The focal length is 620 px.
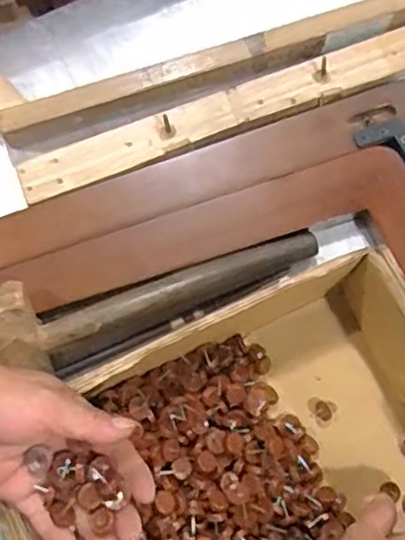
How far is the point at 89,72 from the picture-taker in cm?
64.0

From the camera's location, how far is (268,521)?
49.3 cm

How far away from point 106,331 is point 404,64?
382mm

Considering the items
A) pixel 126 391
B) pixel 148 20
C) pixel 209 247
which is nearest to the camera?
pixel 126 391

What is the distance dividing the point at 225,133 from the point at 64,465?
32.6cm

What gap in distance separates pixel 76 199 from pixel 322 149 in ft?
0.761

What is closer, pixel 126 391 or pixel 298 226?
pixel 126 391

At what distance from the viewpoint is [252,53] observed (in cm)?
58.4

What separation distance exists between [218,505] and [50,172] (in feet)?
1.060

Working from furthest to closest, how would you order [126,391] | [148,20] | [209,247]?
[148,20], [209,247], [126,391]

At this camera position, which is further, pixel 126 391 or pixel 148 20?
pixel 148 20

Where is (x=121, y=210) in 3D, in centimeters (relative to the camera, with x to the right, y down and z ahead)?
(-7.3, -5.4, 56.3)

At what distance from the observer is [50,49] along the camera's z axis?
2.094 ft

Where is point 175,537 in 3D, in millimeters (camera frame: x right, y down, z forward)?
(-20, 199, 478)

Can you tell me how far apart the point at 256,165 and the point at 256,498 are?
28.5 cm

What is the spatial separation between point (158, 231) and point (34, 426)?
221 millimetres

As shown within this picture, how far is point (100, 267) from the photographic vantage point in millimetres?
551

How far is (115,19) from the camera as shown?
659 mm

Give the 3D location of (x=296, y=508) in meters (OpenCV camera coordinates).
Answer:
(0.075, 0.188, 0.505)

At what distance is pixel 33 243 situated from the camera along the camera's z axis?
1.831 ft

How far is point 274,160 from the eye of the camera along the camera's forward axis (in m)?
0.571

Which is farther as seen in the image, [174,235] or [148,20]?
[148,20]

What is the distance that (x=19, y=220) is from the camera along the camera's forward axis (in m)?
0.564
